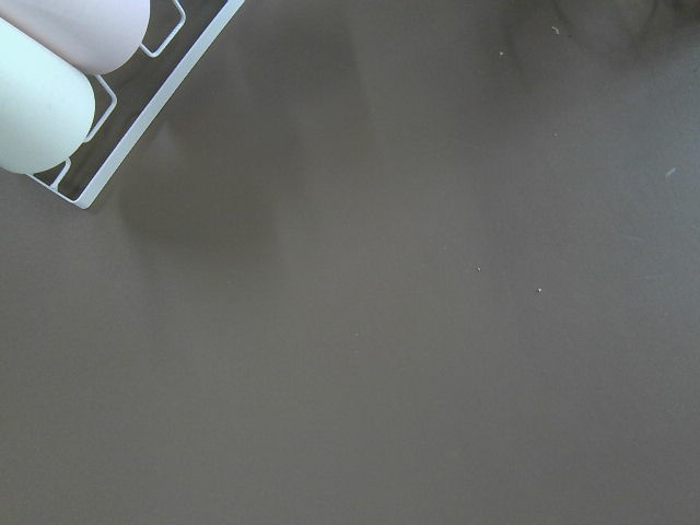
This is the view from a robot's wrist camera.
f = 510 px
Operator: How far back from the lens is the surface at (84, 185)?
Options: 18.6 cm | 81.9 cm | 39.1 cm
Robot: 39.1 cm
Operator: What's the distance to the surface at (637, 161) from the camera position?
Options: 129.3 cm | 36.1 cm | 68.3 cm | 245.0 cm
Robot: 36.1 cm
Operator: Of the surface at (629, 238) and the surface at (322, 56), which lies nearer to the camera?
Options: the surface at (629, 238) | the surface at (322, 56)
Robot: the surface at (629, 238)
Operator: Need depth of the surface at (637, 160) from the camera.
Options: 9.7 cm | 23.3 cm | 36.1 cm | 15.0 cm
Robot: 36.1 cm
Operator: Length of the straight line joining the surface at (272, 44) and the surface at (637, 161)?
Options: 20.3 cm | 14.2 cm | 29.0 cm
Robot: 29.0 cm
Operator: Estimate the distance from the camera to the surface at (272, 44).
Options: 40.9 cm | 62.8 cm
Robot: 40.9 cm
